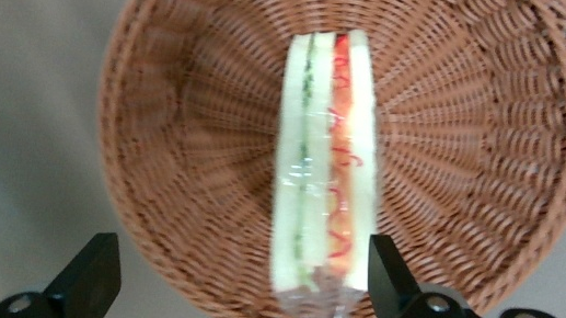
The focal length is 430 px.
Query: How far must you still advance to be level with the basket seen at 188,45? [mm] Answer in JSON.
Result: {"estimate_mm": 135}
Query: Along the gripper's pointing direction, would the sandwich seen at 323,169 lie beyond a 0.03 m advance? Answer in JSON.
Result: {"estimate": true}
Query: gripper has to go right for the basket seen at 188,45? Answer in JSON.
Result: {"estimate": false}
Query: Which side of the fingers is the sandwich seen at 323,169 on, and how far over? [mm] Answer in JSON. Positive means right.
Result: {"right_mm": 35}
